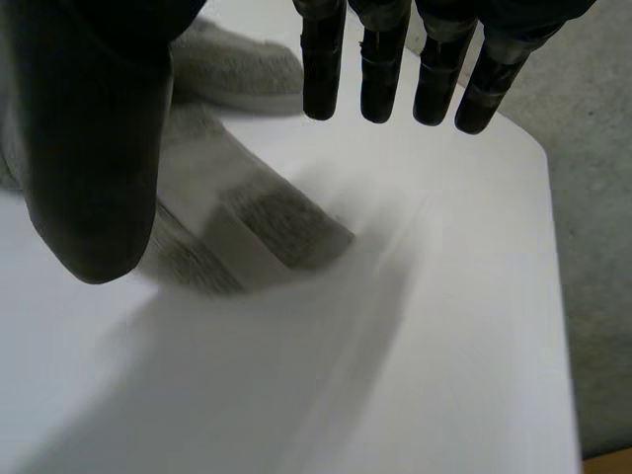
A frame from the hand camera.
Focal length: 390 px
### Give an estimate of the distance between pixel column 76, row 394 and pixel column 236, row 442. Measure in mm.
54 mm.

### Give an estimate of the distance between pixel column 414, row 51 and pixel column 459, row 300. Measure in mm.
494 mm.

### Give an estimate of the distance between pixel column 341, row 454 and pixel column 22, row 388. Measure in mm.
109 mm.

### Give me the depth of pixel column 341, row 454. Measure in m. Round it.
0.15 m.

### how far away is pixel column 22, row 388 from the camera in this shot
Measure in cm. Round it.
11 cm.

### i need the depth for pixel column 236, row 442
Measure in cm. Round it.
13 cm.

